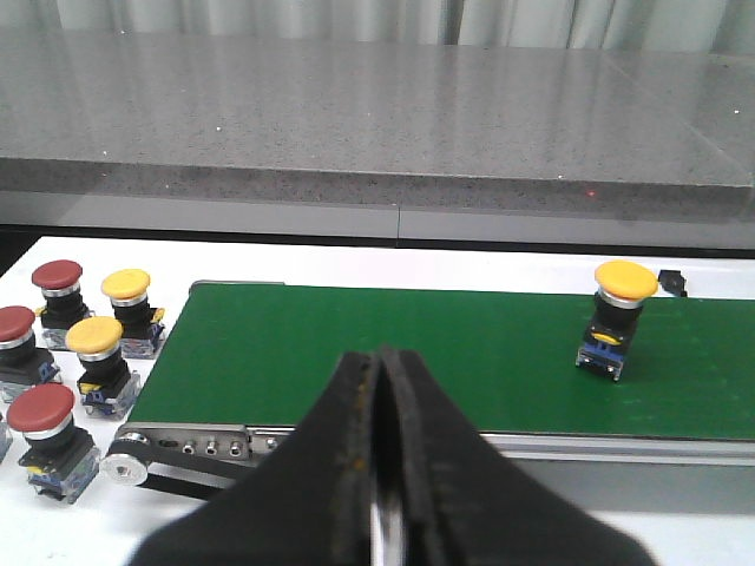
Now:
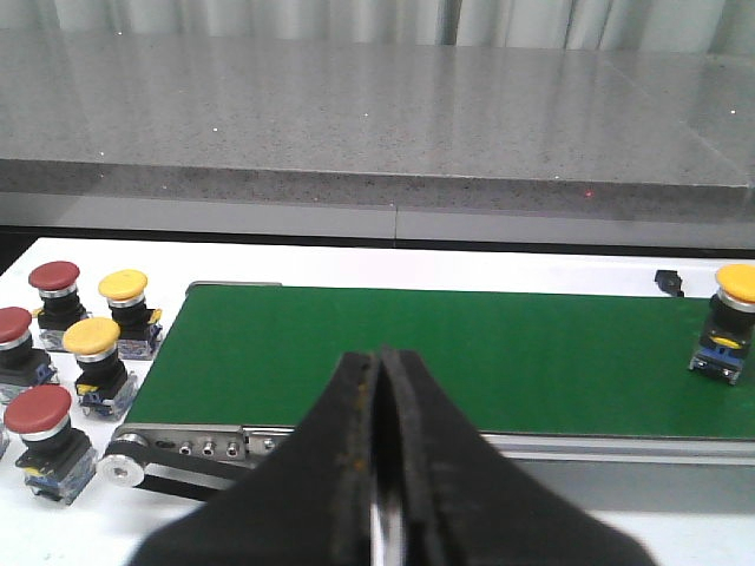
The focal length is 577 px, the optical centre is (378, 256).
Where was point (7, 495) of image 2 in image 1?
[10, 494]
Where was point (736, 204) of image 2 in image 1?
[740, 204]
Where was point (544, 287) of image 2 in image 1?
[547, 286]
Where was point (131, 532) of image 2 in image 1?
[134, 531]
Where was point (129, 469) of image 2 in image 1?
[132, 468]
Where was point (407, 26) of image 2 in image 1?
[409, 25]
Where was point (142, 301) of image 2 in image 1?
[144, 300]
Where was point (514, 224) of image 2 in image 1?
[517, 224]
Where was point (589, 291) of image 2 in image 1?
[591, 291]
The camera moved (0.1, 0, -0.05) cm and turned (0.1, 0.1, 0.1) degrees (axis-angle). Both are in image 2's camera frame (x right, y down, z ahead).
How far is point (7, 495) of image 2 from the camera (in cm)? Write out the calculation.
Same point in image 1: (10, 494)
Lens distortion: small
Corrected for the turn = (10, 494) rotated by (-0.1, -0.1, -0.1) degrees = (9, 496)
Parallax in x = 9 - 7 = 2 px, too small to triangulate
Estimated depth ~ 39.3 cm
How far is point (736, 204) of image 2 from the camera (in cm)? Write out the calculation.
Same point in image 1: (740, 204)
Lens distortion: small
Corrected for the turn = (740, 204) rotated by (-0.1, -0.1, -0.1) degrees = (738, 204)
Parallax in x = 738 - 736 = 2 px, too small to triangulate
Estimated depth ~ 62.1 cm
